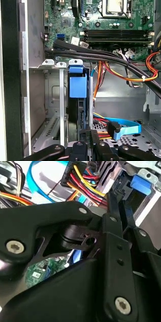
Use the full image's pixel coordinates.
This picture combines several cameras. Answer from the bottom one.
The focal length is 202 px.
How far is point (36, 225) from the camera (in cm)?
8.4
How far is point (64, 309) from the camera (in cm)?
6.2
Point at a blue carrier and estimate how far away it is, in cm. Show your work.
Pixel: (139, 184)
Opposite edges: (132, 180), (150, 190)
Span in the image = sqrt((150 - 132)^2 + (190 - 180)^2) = 21 px
Physical span: about 1.7 cm
Distance from the camera = focal length * physical span / span in the image = 202 * 1.7 / 21 = 16.4 cm
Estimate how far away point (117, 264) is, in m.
0.081
